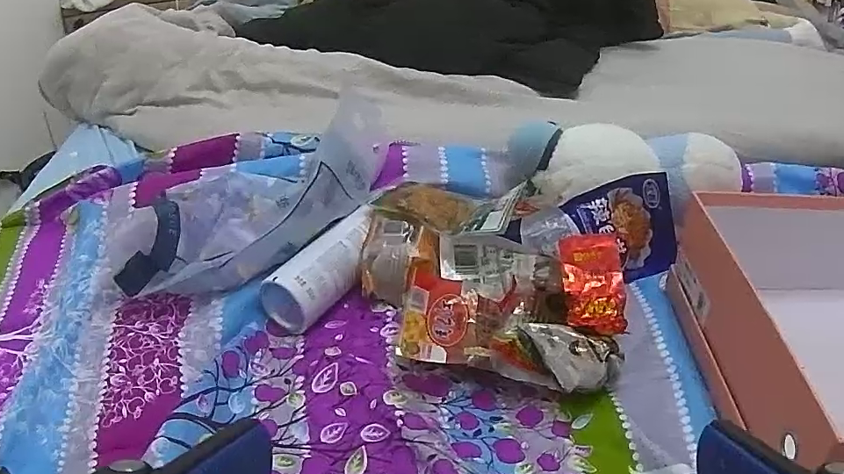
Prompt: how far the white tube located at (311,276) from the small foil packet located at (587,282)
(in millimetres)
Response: 251 mm.

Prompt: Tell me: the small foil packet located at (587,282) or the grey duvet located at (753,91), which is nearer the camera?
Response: The small foil packet.

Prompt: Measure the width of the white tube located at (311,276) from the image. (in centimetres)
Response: 5.8 cm.

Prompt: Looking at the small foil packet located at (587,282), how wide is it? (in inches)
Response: 2.3 in.

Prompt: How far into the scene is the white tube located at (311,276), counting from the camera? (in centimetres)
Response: 58.3 cm.

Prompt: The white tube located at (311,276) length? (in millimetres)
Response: 119 mm.

